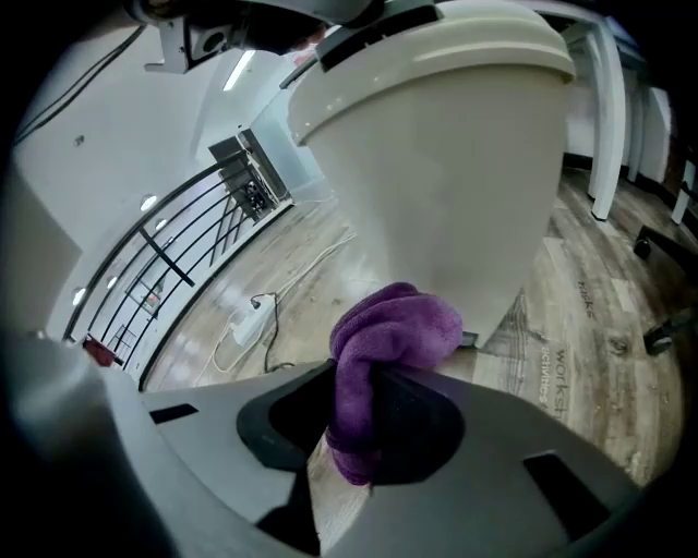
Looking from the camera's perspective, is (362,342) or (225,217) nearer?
(362,342)

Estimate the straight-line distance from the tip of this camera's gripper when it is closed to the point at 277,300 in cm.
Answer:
61.9

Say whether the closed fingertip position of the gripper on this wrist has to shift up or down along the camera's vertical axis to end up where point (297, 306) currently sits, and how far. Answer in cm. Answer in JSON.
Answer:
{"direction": "down", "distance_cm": 3.9}

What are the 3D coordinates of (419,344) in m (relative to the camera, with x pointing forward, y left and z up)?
(0.098, -0.043, -0.041)

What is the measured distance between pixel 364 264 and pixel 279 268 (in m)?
0.527

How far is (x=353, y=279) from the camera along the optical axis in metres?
0.536

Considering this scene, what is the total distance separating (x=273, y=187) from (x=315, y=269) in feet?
6.909

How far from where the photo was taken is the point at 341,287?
0.535m

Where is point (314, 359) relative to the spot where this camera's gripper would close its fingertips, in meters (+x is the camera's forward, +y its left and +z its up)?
(0.282, 0.089, -0.145)

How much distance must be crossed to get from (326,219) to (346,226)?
295 millimetres

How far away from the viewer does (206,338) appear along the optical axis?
70.9 cm

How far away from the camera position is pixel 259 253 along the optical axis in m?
1.260

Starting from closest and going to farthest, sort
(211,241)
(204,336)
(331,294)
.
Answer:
(331,294) → (204,336) → (211,241)

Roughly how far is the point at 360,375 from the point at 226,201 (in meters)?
2.492

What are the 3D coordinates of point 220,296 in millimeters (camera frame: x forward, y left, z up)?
(1012, 960, -117)

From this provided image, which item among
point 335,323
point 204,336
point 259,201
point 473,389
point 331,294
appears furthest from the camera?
point 259,201

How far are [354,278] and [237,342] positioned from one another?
542mm

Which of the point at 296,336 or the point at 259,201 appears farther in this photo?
the point at 259,201

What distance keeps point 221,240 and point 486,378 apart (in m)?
2.428

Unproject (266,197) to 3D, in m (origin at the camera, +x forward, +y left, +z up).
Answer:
(2.002, 1.198, 1.161)

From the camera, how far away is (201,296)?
51.70 inches

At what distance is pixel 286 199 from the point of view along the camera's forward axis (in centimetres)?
221.1

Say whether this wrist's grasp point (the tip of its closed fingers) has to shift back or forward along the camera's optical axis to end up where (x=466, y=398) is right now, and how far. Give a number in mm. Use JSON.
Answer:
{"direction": "back", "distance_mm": 60}

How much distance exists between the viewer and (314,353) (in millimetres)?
399

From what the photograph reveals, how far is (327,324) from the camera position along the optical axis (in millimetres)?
452

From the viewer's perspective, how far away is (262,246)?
137.5 cm

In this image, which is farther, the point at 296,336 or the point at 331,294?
the point at 331,294
